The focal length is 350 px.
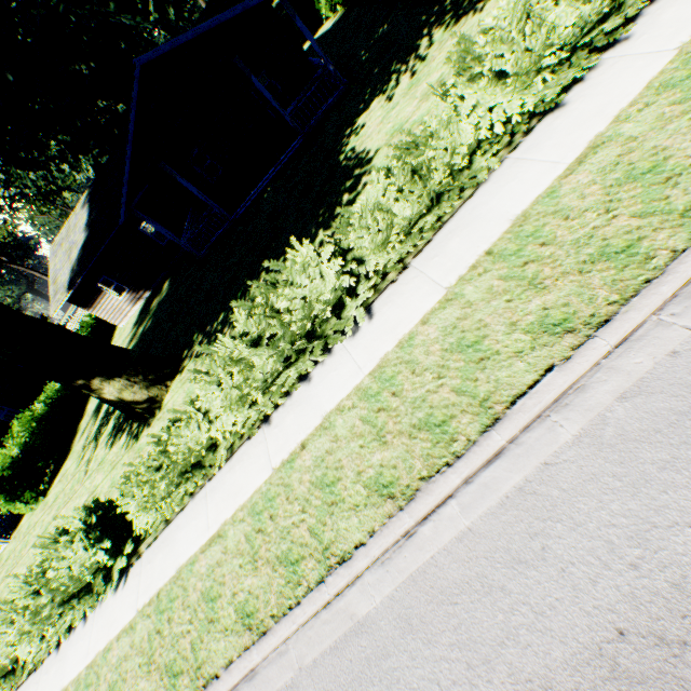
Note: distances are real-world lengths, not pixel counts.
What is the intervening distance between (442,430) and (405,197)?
12.2 feet

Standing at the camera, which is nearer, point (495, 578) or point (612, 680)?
point (612, 680)

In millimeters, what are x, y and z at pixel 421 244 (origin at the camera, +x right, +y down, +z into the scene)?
(1300, -1725, 5902)

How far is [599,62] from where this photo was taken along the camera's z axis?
16.8 ft

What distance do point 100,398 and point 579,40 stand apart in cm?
1384

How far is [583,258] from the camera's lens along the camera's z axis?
3852mm

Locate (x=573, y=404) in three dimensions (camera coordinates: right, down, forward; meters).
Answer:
(2.21, 0.57, 3.35)

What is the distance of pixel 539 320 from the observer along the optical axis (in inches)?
152

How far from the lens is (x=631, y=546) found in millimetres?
2635

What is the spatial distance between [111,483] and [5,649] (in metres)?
3.98

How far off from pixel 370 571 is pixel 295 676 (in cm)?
148

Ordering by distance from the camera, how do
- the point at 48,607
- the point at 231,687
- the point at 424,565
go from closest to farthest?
the point at 424,565 → the point at 231,687 → the point at 48,607

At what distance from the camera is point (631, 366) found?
3.18 metres

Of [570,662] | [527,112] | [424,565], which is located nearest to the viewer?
[570,662]

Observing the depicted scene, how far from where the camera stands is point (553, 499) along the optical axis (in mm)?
3100

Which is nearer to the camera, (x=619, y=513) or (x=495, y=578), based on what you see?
(x=619, y=513)

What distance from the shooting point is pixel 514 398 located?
3.63 meters

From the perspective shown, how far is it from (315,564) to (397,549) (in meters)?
1.16

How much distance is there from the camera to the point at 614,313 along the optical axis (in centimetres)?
337

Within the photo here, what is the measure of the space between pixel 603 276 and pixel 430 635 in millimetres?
3942

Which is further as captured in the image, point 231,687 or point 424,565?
point 231,687

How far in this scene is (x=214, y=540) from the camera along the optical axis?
19.3 ft

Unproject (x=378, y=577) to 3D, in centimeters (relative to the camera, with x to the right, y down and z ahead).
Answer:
(37, 257, 383)
